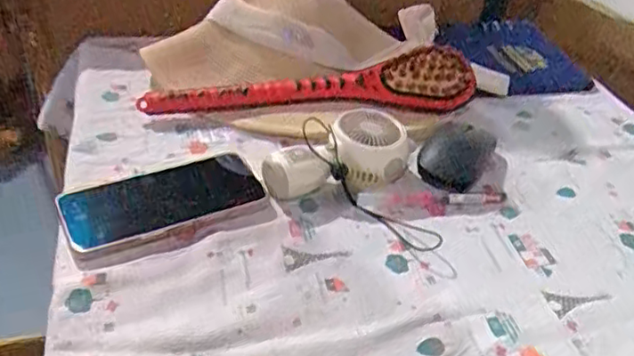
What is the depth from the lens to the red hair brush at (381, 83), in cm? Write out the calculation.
Opposite edges: (146, 92), (476, 90)
True size across the view ~ 33.3 cm
Apparent size = sqrt((476 - 146)**2 + (92 - 90)**2) = 330 px
Focal length ~ 630 px
Distance = focal length * true size / apparent size = 630 * 33.3 / 330 = 63.6 cm
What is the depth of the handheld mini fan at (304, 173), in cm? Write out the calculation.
Opposite edges: (261, 167), (409, 142)
True size across the view ~ 12.7 cm
Apparent size = sqrt((409 - 261)**2 + (167 - 142)**2) = 150 px
Distance = focal length * true size / apparent size = 630 * 12.7 / 150 = 53.3 cm
